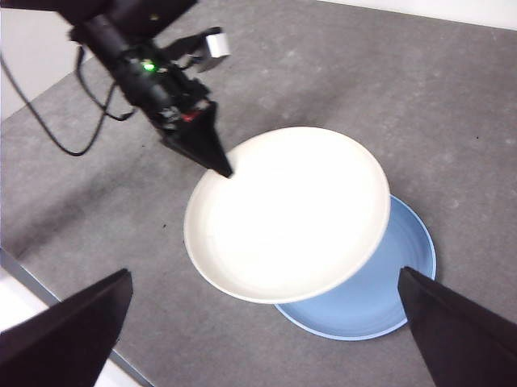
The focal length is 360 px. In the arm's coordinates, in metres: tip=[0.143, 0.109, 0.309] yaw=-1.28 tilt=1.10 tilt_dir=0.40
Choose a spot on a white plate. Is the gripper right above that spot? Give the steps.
White plate: pixel (287, 211)
Going straight down, the gripper lands: below the image
Gap right in the image ≈ -0.015 m
Gap up in the image ≈ 0.165 m
Image right, in the arm's axes = (cos(yaw), sin(yaw)) = (cos(-1.28), sin(-1.28)) = (0.287, -0.958)
Image up, in the arm's axes = (-sin(yaw), cos(yaw)) = (0.958, 0.287)
Move = gap right * image right + gap up * image up = -0.015 * (0.287, -0.958) + 0.165 * (0.958, 0.287) = (0.154, 0.062) m
Target = tip + move = (0.143, 0.109) + (0.154, 0.062) = (0.297, 0.171) m
Length of the move = sqrt(0.154^2 + 0.062^2) = 0.166 m
Lined up (within 0.02 m)? 0.166 >= 0.02, so no
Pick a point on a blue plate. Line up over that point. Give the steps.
Blue plate: pixel (372, 289)
Going straight down, the gripper lands: below the image
Gap right in the image ≈ 0.064 m
Gap up in the image ≈ 0.131 m
Image right, in the arm's axes = (cos(yaw), sin(yaw)) = (cos(-1.28), sin(-1.28)) = (0.287, -0.958)
Image up, in the arm's axes = (-sin(yaw), cos(yaw)) = (0.958, 0.287)
Move = gap right * image right + gap up * image up = 0.064 * (0.287, -0.958) + 0.131 * (0.958, 0.287) = (0.144, -0.024) m
Target = tip + move = (0.143, 0.109) + (0.144, -0.024) = (0.287, 0.085) m
Length of the move = sqrt(0.144^2 + (-0.024)^2) = 0.146 m
Lined up already (within 0.02 m)? 0.146 >= 0.02, so no
